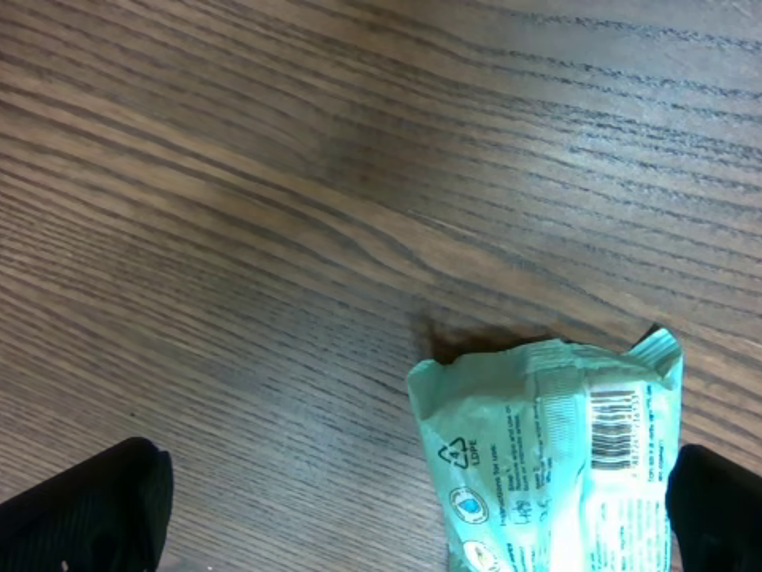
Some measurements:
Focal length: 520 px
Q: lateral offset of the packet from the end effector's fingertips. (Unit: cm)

4.1 right

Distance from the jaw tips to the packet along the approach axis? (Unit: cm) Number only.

5.0

